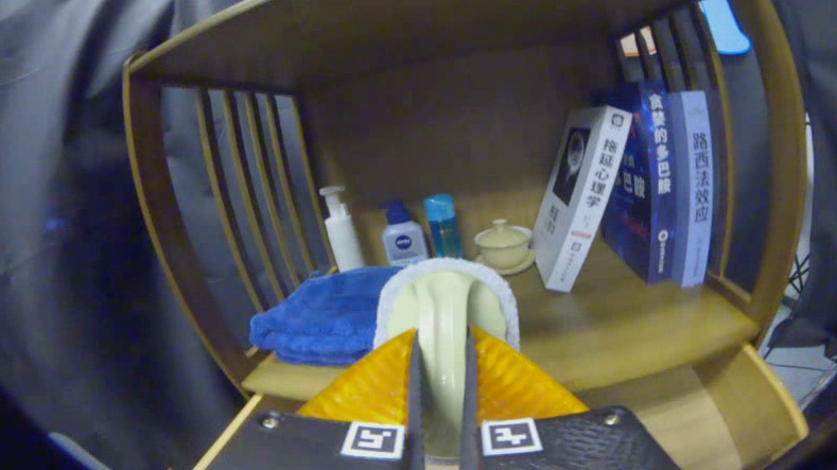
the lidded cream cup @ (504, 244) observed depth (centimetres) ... 45.0
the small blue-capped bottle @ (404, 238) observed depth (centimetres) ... 49.5
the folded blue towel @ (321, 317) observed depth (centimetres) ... 31.4
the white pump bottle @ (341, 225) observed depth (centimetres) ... 49.7
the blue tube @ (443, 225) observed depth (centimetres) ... 47.1
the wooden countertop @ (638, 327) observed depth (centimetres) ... 29.2
